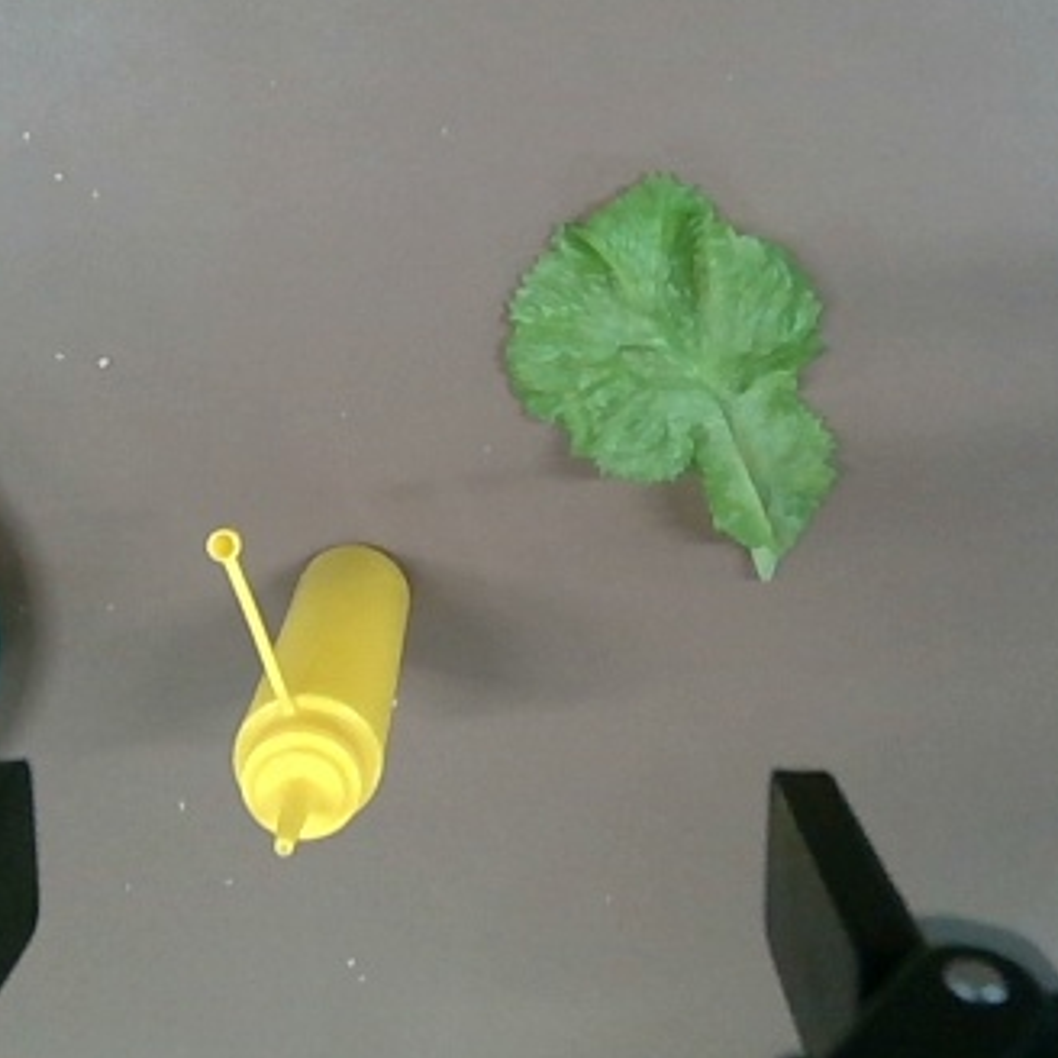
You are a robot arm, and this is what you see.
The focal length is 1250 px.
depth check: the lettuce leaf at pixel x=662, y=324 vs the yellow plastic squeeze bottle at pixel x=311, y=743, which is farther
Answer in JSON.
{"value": "lettuce leaf"}
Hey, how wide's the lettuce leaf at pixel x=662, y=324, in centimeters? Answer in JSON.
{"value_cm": 14.6}
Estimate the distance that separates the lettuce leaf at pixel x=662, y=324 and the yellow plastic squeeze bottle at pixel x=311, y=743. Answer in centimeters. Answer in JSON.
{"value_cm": 21.2}
